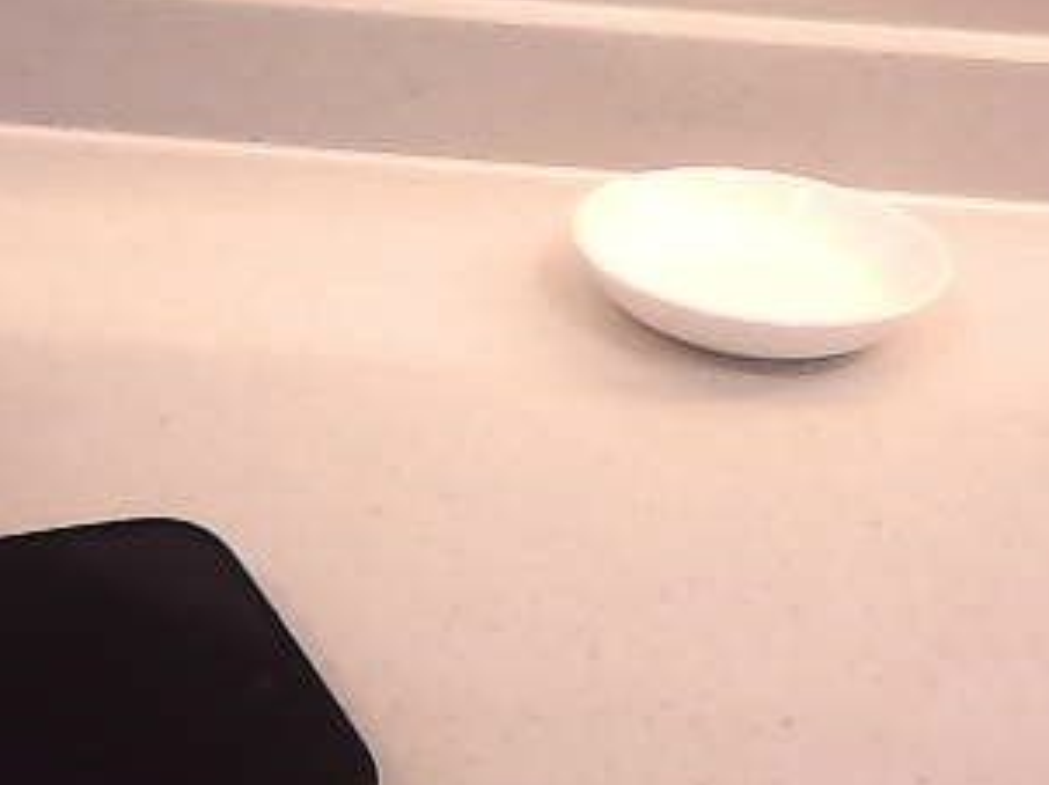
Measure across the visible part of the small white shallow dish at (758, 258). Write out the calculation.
True size: about 9.7 cm
Edges: (570, 235), (940, 297)
Size in pixels = sqrt((940 - 570)^2 + (297 - 235)^2) = 375 px
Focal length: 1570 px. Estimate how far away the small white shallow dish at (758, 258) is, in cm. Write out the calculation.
Depth = focal length * true size / size in pixels = 1570 * 9.7 / 375 = 40.6 cm
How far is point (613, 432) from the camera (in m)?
0.370
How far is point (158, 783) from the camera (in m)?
0.241
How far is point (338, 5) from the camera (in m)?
0.499
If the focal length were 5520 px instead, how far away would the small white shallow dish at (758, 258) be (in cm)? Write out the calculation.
Depth = focal length * true size / size in pixels = 5520 * 9.7 / 375 = 142.8 cm
